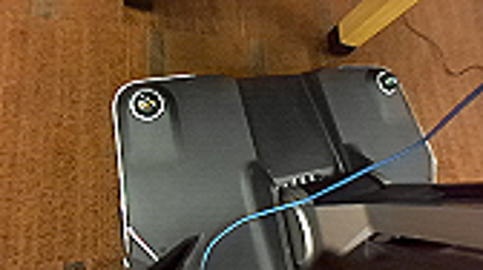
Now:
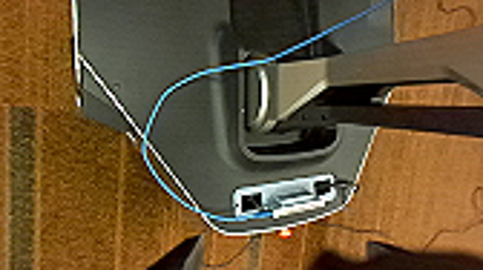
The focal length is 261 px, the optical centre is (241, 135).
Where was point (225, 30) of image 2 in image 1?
[255, 166]
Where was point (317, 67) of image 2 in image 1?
[357, 213]
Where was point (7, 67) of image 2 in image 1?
[62, 225]
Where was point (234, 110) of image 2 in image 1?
[279, 253]
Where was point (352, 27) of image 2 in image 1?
[372, 128]
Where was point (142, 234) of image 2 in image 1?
out of view
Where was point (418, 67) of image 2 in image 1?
[476, 233]
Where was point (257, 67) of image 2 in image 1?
[294, 207]
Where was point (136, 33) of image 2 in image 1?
[175, 192]
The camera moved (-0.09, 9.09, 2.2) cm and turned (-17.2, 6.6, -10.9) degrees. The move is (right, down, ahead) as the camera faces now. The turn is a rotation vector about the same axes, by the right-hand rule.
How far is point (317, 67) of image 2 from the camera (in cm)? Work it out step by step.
Same point in image 1: (357, 213)
Lens distortion: small
Without the rotation = (357, 213) rotated by (17.2, -6.6, 10.9) degrees = (310, 147)
Disparity in y = 147 - 67 = 80 px
Pixels from centre = 147 - 135 = 12 px
Depth = (focal length · move down - pixels from centre · move ahead) / disparity = (261 · 9.09 - 12 · 2.2) / 80 = (2372.49 - 26.4) / 80 = 2346.09 / 80 = 29.3 cm
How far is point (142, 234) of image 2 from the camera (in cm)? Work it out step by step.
Same point in image 1: out of view, so can't triangulate
Depth ≈ 71.3 cm
